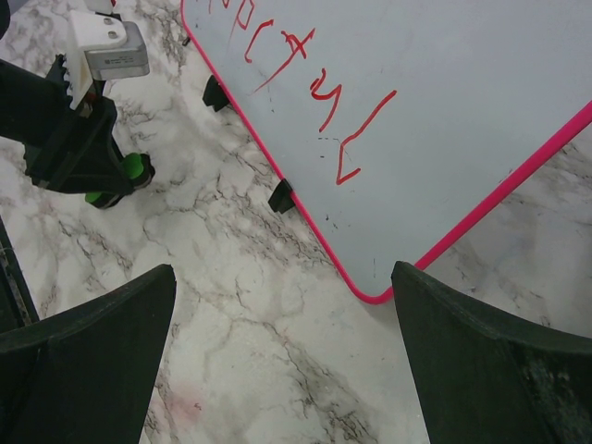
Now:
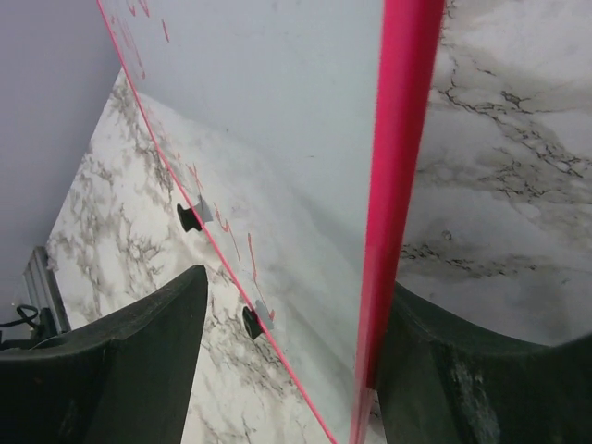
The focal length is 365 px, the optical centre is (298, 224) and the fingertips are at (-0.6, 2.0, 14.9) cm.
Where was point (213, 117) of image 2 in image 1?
out of view
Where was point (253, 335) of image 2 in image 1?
[284, 206]
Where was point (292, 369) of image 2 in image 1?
[325, 236]
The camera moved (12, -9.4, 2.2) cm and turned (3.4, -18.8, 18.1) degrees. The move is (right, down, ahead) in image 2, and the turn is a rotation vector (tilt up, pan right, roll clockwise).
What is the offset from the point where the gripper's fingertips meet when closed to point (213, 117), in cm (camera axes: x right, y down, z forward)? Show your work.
Same point in image 1: out of view, so can't triangulate
Depth by eye ≈ 14.3 cm
Right of the camera = (x - centre x) × depth / focal length = (213 - 298) × 14.3 / 365 = -3.3 cm
Down from the camera = (y - centre y) × depth / focal length = (117 - 224) × 14.3 / 365 = -4.2 cm
Offset = (right, down, depth) - fingertips = (-3.3, -4.2, 14.3) - (-0.6, 2.0, 14.9) = (-2.7, -6.2, -0.6) cm
Between the fingers? no
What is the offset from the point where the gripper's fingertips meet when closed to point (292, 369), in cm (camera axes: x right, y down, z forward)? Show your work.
Same point in image 1: (325, 236)
Lens distortion: small
With the camera's turn undone = (325, 236) rotated by (-3.4, 18.8, -18.1) degrees = (458, 230)
Parallax in x = 458 - 292 = 166 px
Pixels from centre = 458 - 298 = 160 px
Depth = (focal length × move right - pixels from centre × move ahead) / parallax = (365 × 12 - 160 × 2.2) / 166 = (4380 - 352) / 166 = 4028 / 166 = 24.3 cm
Right of the camera = (x - centre x) × depth / focal length = (292 - 298) × 24.3 / 365 = -0.4 cm
Down from the camera = (y - centre y) × depth / focal length = (369 - 224) × 24.3 / 365 = 9.7 cm
Offset = (right, down, depth) - fingertips = (-0.4, 9.7, 24.3) - (-0.6, 2.0, 14.9) = (0.2, 7.7, 9.4) cm
Between the fingers? no
